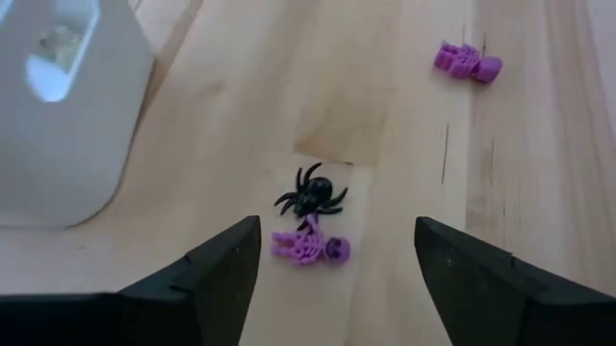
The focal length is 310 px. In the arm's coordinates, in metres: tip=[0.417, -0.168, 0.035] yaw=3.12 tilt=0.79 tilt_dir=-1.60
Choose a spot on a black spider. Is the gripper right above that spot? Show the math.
Black spider: pixel (312, 196)
Spot straight below the gripper: (334, 245)
Error right in the image ≈ -0.010 m
Error up in the image ≈ 0.025 m
Image right, in the arm's axes = (cos(yaw), sin(yaw)) = (cos(3.12), sin(3.12)) = (-1.000, 0.022)
Image up, in the arm's axes = (-sin(yaw), cos(yaw)) = (-0.022, -1.000)
Move = error right × image right + error up × image up = -0.010 × (-1.000, 0.022) + 0.025 × (-0.022, -1.000) = (0.009, -0.025) m
Target = tip + move = (0.417, -0.168) + (0.009, -0.025) = (0.426, -0.193) m
Length of the move = √(0.009² + (-0.025)²) = 0.027 m
Lined up (within 0.02 m)? 0.027 ≥ 0.02, so no
